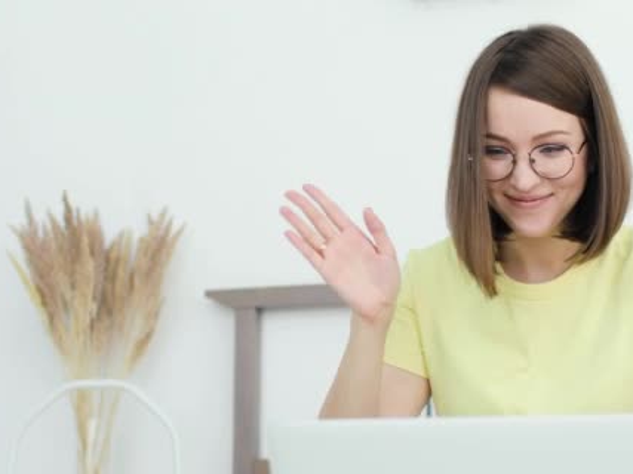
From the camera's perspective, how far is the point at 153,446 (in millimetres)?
2448

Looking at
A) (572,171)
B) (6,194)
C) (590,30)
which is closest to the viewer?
(572,171)

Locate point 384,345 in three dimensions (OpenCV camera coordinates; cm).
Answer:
(8, 13, 145)

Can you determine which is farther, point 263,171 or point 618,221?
point 263,171

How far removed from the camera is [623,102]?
2.18 m

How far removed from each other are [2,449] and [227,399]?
533mm

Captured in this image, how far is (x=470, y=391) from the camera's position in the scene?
59.0 inches

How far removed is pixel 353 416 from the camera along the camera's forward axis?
4.64 feet

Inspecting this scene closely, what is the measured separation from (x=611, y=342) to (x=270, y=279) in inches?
40.6

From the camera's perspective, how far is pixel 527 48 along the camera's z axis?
1.41 metres

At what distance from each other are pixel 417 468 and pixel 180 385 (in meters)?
1.72

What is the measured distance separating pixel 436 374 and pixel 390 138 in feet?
2.82

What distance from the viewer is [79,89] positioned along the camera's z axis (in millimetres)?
2570

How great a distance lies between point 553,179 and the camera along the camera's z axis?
137 centimetres

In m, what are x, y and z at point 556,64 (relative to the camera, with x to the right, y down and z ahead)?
(0.28, -0.20, 1.39)

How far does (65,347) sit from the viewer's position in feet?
7.85

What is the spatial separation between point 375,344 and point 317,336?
0.96m

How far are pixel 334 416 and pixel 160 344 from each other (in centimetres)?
108

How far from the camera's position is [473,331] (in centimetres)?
155

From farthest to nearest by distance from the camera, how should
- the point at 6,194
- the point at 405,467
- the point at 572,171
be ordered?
the point at 6,194 > the point at 572,171 > the point at 405,467

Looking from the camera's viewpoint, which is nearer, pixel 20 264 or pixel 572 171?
pixel 572 171

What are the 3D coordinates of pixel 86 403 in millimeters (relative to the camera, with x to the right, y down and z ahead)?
(-462, 335, 2394)
